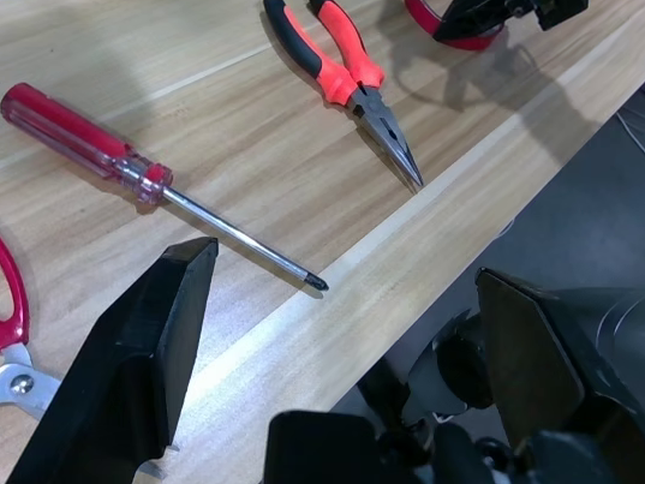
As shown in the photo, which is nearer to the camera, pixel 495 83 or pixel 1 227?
pixel 1 227

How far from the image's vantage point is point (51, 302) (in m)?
0.209

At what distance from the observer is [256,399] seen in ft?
0.681

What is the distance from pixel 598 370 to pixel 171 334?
0.074 metres

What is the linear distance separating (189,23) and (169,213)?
143 mm

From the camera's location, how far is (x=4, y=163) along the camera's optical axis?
23.5 cm

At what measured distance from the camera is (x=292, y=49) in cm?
29.3

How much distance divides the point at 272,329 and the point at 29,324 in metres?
0.104

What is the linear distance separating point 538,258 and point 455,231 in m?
0.937

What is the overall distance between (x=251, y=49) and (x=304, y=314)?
0.182m

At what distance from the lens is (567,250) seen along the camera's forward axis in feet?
3.743

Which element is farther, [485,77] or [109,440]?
[485,77]

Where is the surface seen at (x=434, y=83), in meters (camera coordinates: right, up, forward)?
(0.078, 0.112, 0.334)

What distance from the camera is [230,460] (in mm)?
193

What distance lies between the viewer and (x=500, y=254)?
1.089m

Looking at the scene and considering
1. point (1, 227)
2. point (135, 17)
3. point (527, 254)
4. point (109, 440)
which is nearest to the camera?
point (109, 440)

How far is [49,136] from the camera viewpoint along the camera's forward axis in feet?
0.709

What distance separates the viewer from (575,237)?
116.8 cm

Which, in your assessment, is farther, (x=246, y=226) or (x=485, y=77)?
(x=485, y=77)

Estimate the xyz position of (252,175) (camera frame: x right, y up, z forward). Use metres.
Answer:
(-0.040, 0.037, 0.264)

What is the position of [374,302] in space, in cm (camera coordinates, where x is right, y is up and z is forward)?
(2.6, -3.2, 24.4)

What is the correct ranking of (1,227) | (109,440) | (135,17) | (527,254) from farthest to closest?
(527,254)
(135,17)
(1,227)
(109,440)

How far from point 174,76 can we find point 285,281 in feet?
0.485
